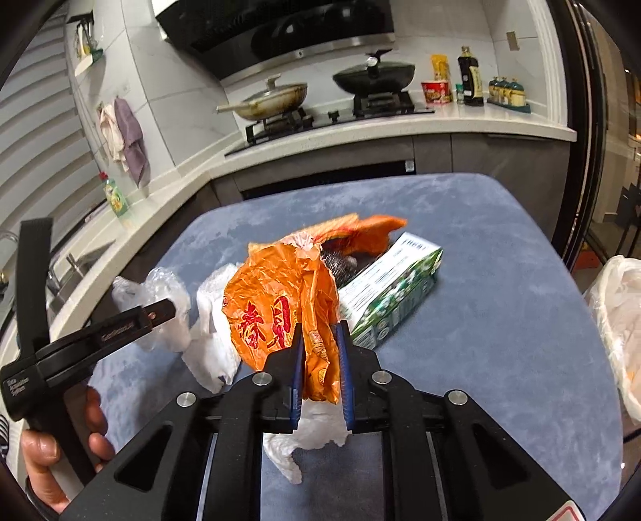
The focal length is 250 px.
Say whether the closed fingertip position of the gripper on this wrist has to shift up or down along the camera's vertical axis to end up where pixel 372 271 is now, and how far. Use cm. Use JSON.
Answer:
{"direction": "up", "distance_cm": 3.5}

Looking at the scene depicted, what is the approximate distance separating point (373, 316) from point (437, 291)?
0.309 feet

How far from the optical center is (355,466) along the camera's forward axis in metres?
0.135

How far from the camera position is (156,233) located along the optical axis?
0.558 metres

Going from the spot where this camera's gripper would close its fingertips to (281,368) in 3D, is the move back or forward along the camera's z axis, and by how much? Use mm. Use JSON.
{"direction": "back", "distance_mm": 45}

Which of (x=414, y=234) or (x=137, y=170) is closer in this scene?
(x=414, y=234)

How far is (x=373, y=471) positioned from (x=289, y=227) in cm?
35.2

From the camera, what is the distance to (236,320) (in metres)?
0.177

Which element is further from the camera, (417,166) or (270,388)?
(417,166)

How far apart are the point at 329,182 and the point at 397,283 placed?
63.1cm

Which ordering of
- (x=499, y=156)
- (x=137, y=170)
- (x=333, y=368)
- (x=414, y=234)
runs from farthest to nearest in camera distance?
(x=137, y=170), (x=499, y=156), (x=414, y=234), (x=333, y=368)

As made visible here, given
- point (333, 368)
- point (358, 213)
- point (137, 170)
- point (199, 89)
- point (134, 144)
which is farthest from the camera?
point (199, 89)

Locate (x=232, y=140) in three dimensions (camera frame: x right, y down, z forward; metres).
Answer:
(-0.464, -0.672, 1.105)

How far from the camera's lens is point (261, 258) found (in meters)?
0.158

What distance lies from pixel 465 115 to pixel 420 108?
17.9 cm

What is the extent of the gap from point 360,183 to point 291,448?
0.452m

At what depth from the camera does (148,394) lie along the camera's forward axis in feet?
0.690

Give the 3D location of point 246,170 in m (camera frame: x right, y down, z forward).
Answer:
(-0.253, -0.331, 0.758)

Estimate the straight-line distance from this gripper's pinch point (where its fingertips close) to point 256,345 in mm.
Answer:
59

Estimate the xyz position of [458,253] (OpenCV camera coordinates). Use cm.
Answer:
(16.1, -1.9, 26.3)

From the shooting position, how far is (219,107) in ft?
1.939

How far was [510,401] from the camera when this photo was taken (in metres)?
0.132

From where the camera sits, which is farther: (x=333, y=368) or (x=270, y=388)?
(x=333, y=368)

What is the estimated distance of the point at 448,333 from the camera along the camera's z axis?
19.5cm

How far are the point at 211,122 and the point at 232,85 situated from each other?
0.927ft

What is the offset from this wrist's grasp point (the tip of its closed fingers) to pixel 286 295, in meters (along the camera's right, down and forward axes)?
(-0.023, -0.021, 0.019)

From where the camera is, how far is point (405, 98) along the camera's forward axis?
0.726m
